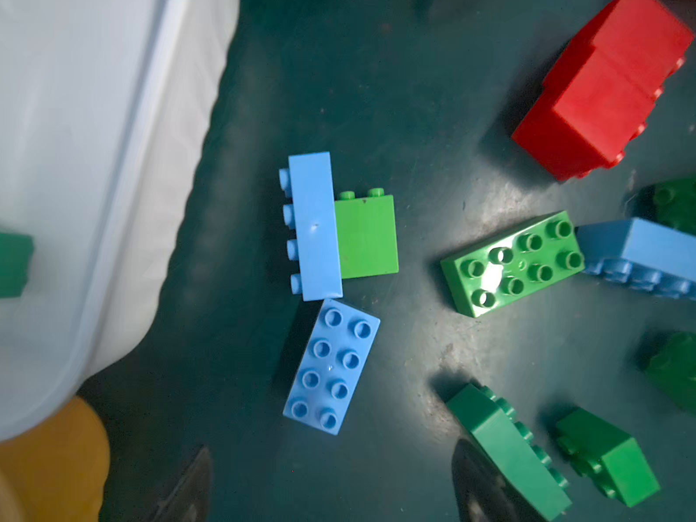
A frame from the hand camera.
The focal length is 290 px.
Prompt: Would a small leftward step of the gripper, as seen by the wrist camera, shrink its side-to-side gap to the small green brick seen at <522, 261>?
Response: No.

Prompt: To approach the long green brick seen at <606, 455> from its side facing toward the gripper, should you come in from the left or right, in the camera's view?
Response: Left.

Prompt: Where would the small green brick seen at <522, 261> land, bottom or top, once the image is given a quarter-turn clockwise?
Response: Bottom.

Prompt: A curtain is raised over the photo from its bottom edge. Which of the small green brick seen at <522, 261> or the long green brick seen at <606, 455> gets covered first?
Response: The long green brick.

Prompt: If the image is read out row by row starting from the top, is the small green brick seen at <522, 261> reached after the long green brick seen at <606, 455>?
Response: No.

